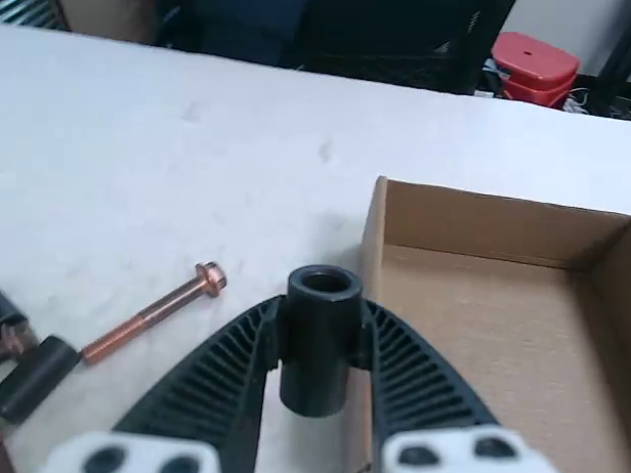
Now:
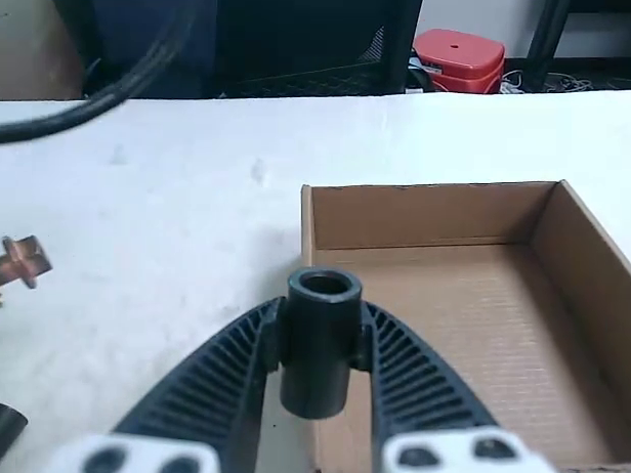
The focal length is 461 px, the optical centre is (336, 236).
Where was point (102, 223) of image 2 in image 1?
[174, 176]
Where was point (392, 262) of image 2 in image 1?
[449, 267]
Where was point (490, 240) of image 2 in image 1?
[553, 262]
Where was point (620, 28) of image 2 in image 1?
out of view
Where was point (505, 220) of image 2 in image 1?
[572, 246]
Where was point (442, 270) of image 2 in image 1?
[498, 284]
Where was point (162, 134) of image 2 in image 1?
[238, 97]
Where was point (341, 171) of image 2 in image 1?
[409, 165]
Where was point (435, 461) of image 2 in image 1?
on the gripper
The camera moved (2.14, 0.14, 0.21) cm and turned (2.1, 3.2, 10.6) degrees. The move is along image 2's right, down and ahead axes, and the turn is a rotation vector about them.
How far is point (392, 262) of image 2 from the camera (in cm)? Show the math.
In image 1: (449, 267)
Lens distortion: small
Without the rotation = (449, 267) rotated by (-2.1, -3.2, -10.6) degrees = (428, 265)
Disparity in x = 428 - 392 = 36 px
Pixels from centre = 428 - 336 = 92 px
Depth = (focal length * move right - pixels from centre * move ahead) / disparity = (461 * 2.14 - 92 * 0.21) / 36 = (986.54 - 19.32) / 36 = 967.22 / 36 = 26.9 cm
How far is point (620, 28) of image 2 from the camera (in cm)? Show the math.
In image 1: out of view, so can't triangulate
Depth by eye ~ 184.0 cm
